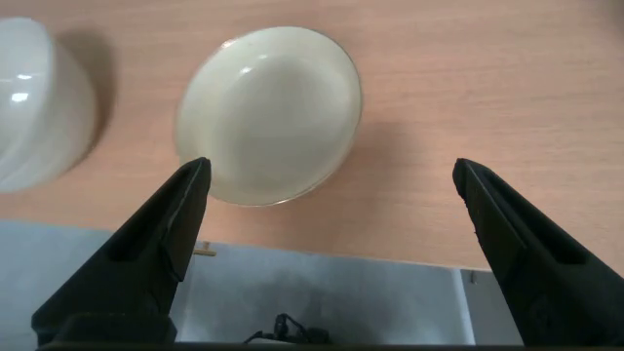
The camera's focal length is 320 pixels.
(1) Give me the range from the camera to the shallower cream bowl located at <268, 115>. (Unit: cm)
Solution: Its depth is about 25.9cm.
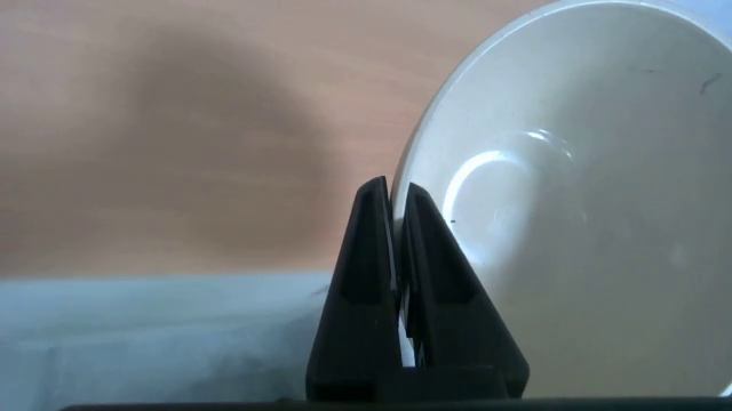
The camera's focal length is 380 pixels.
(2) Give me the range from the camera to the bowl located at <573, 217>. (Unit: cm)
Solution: Its depth is about 15.8cm.
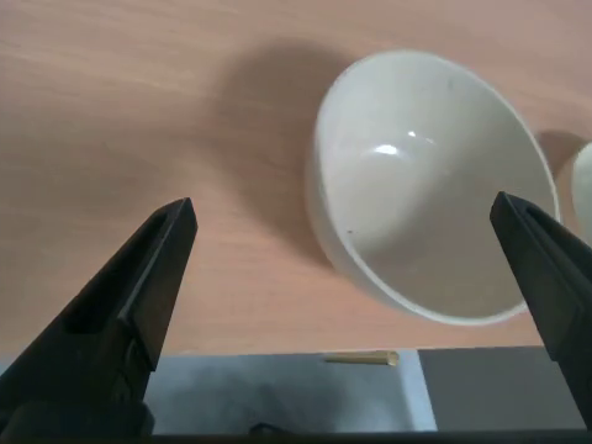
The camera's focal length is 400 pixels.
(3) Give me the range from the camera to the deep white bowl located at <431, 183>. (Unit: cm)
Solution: Its depth is about 24.0cm.
